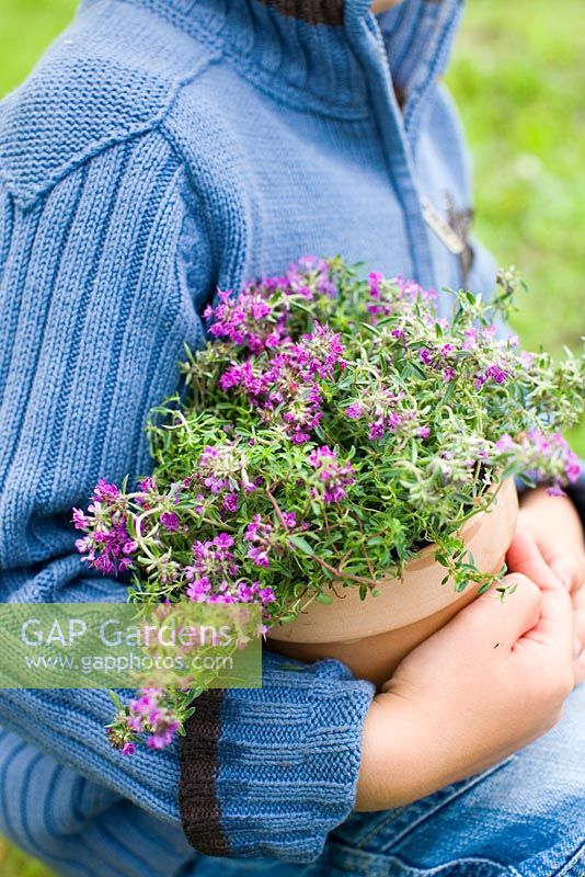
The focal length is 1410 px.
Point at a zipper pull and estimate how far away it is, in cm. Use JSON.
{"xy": [442, 228], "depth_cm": 91.7}
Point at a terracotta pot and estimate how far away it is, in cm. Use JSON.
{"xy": [399, 602], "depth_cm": 68.2}
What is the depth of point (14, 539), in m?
0.710
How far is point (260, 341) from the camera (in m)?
0.698
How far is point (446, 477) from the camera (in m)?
0.617
